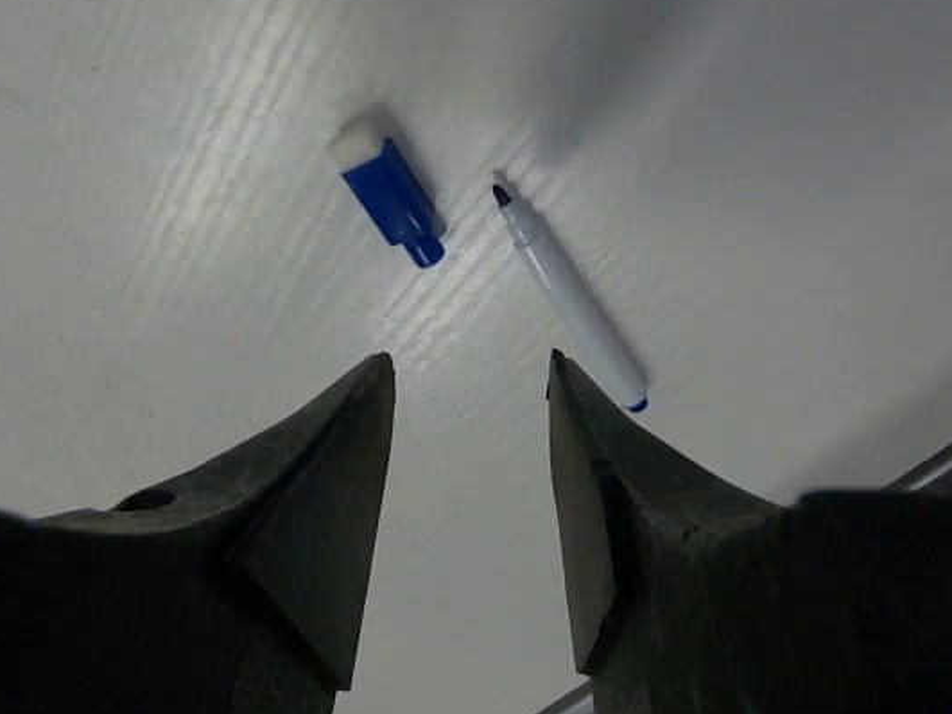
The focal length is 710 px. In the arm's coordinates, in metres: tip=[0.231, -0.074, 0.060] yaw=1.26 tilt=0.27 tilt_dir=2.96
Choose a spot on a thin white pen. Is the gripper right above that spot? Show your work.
Thin white pen: at (547, 262)
Spot straight below the gripper: (483, 234)
Gap right in the picture: about 0.019 m
Gap up in the picture: about -0.009 m
Picture right, in the arm's axes = (cos(yaw), sin(yaw)) = (cos(1.26), sin(1.26)) = (0.306, 0.952)
Picture up, in the arm's axes = (-sin(yaw), cos(yaw)) = (-0.952, 0.306)
Move = gap right * picture right + gap up * picture up = 0.019 * (0.306, 0.952) + (-0.009) * (-0.952, 0.306) = (0.014, 0.015) m
New position = tip + move = (0.231, -0.074) + (0.014, 0.015) = (0.245, -0.059) m
Distance to move = sqrt(0.014^2 + 0.015^2) = 0.021 m
Lined up (within 0.02 m)? 0.021 >= 0.02, so no
